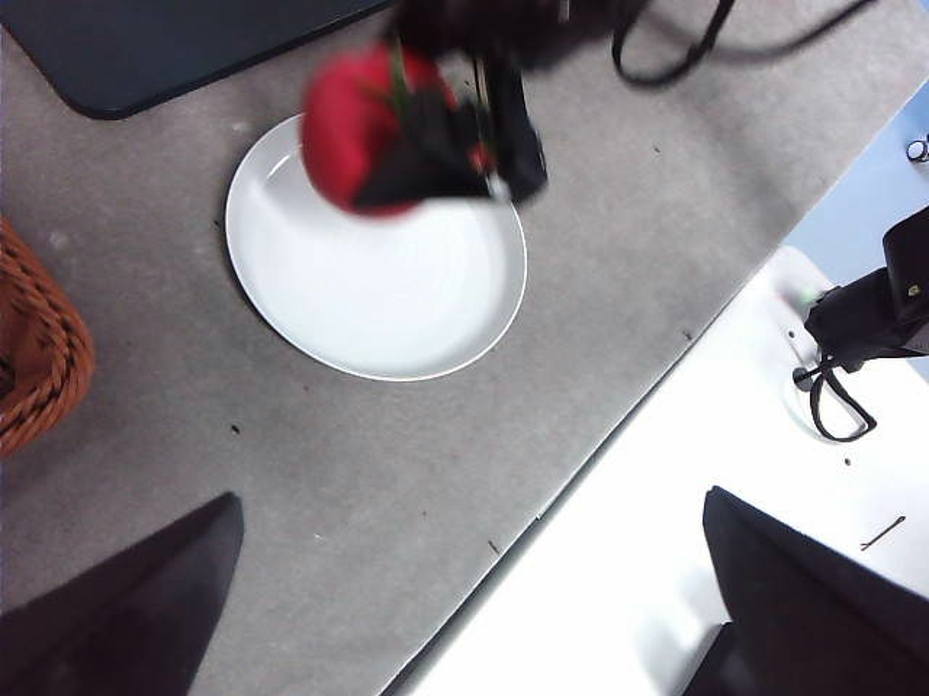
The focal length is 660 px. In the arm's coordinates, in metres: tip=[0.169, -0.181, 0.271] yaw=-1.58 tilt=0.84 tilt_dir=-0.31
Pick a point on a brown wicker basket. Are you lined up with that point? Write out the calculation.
Brown wicker basket: at (47, 347)
Going straight down, the gripper lands at: (323, 602)
Error right in the image ≈ -0.131 m
Error up in the image ≈ 0.093 m
Image right, in the arm's axes = (cos(yaw), sin(yaw)) = (cos(-1.58), sin(-1.58)) = (-0.009, -1.000)
Image up, in the arm's axes = (-sin(yaw), cos(yaw)) = (1.000, -0.009)
Move = error right × image right + error up × image up = -0.131 × (-0.009, -1.000) + 0.093 × (1.000, -0.009) = (0.094, 0.130) m
New position = tip + move = (0.169, -0.181) + (0.094, 0.130) = (0.263, -0.051) m
Distance to move = √(0.094² + 0.130²) = 0.160 m
Lined up (within 0.02 m)? 0.160 ≥ 0.02, so no
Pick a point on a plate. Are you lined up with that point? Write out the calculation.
Plate: at (404, 297)
Going straight down, the gripper lands at: (323, 602)
Error right in the image ≈ 0.031 m
Error up in the image ≈ 0.175 m
Image right, in the arm's axes = (cos(yaw), sin(yaw)) = (cos(-1.58), sin(-1.58)) = (-0.009, -1.000)
Image up, in the arm's axes = (-sin(yaw), cos(yaw)) = (1.000, -0.009)
Move = error right × image right + error up × image up = 0.031 × (-0.009, -1.000) + 0.175 × (1.000, -0.009) = (0.175, -0.033) m
New position = tip + move = (0.169, -0.181) + (0.175, -0.033) = (0.344, -0.214) m
Distance to move = √(0.175² + (-0.033)²) = 0.178 m
Lined up (within 0.02 m)? 0.178 ≥ 0.02, so no
